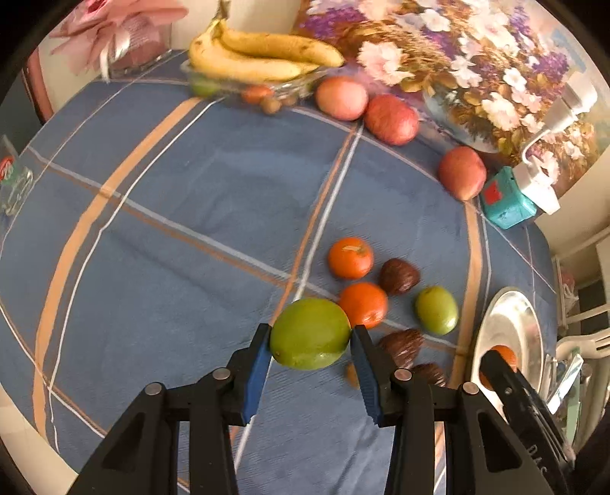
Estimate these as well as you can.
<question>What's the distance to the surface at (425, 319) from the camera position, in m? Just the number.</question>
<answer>0.195</answer>
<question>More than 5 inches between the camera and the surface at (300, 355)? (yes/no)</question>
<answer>No</answer>
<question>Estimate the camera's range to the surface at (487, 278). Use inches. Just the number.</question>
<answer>9.8</answer>
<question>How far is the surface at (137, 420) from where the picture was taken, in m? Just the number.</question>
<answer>0.045</answer>
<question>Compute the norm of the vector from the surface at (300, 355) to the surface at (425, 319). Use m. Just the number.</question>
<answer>0.150</answer>
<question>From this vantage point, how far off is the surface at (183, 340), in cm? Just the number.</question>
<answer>15.6</answer>
